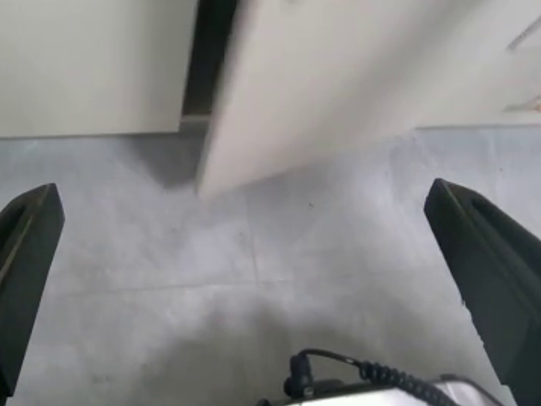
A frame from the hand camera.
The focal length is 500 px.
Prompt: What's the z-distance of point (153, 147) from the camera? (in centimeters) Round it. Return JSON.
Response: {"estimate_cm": 86}

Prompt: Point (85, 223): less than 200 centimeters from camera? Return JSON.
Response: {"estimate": true}

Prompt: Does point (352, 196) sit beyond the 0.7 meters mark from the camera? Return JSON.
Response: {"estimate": true}

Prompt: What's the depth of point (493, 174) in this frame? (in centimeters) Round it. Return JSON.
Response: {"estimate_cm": 103}

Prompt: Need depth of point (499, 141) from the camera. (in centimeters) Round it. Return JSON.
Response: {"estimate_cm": 106}

